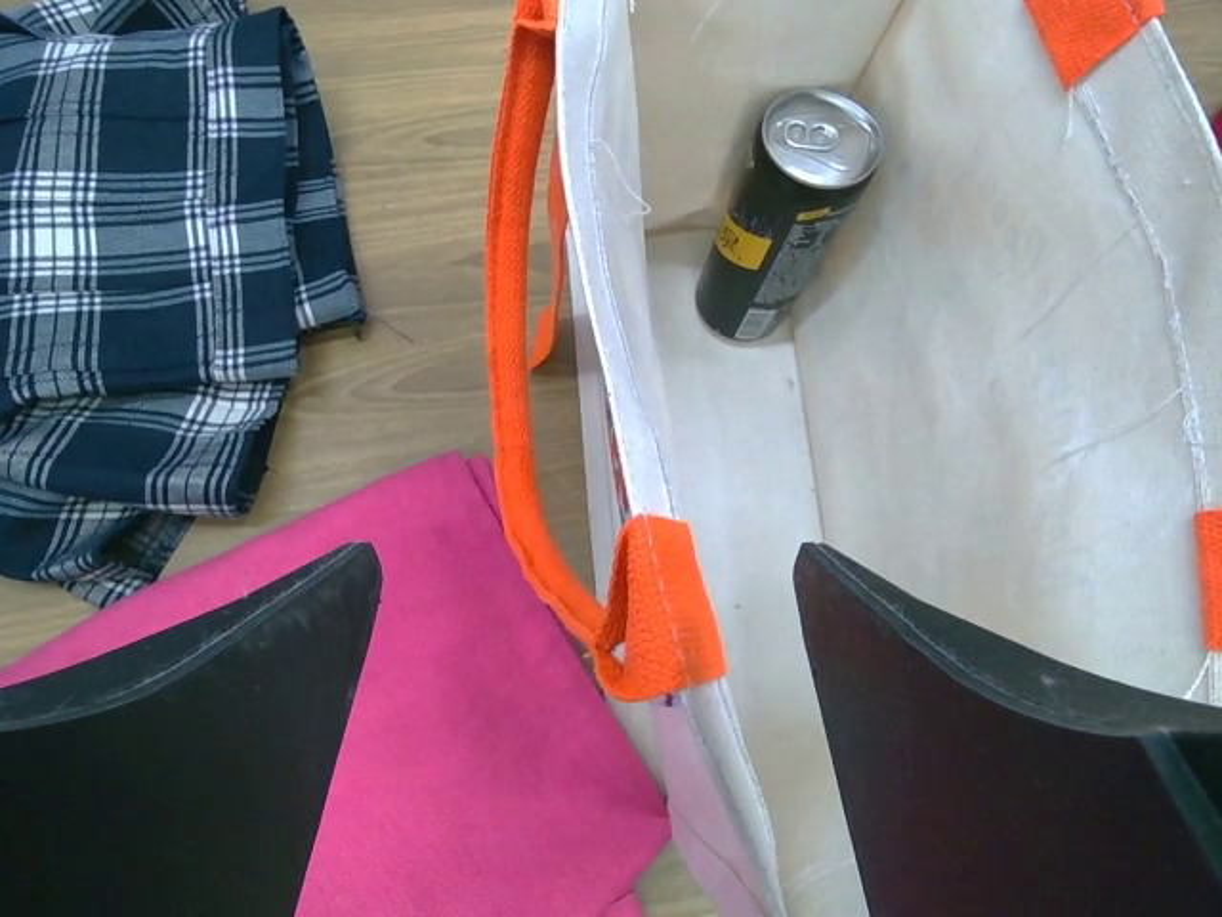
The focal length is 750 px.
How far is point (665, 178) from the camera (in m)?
0.389
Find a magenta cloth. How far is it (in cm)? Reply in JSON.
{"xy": [493, 791], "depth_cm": 34.8}
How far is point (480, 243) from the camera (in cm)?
45.9
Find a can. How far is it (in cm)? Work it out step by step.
Pixel: (816, 148)
Edges: (736, 192), (828, 238)
Size in the image = √((828 − 736)² + (238 − 192)²) = 103 px
Real size ≈ 4.9 cm
Depth = focal length × real size / size in the image = 750 × 4.9 / 103 = 35.7 cm
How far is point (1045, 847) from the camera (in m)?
0.065
